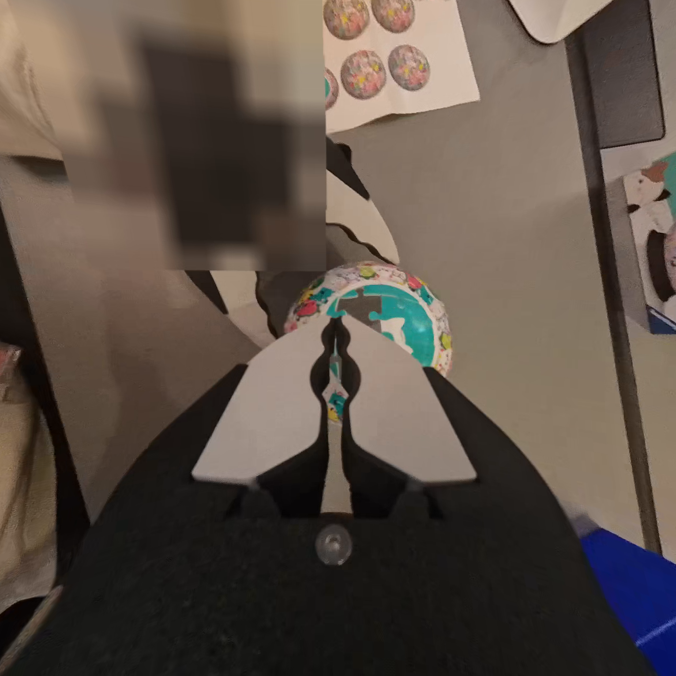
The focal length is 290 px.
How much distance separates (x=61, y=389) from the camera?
10.29 inches

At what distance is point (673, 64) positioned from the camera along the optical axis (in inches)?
13.76

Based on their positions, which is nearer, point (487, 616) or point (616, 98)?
point (487, 616)

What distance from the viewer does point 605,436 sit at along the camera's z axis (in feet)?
1.148

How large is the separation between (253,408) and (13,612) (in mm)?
574

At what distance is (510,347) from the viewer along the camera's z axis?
0.329 meters

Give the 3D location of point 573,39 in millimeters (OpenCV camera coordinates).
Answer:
(261, -331, 330)

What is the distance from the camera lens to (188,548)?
48 millimetres

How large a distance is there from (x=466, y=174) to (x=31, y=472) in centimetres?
56.8

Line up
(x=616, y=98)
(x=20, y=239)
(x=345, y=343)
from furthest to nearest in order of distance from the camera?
(x=616, y=98) → (x=20, y=239) → (x=345, y=343)

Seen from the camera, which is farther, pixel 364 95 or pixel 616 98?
pixel 616 98

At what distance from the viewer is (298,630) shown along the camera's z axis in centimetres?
4.0

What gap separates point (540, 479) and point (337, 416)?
0.130 metres

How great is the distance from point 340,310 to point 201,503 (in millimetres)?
128

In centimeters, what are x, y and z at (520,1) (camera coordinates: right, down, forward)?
(19.3, -35.6, 31.5)

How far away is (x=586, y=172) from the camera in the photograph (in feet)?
1.106

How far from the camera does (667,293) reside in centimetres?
33.2
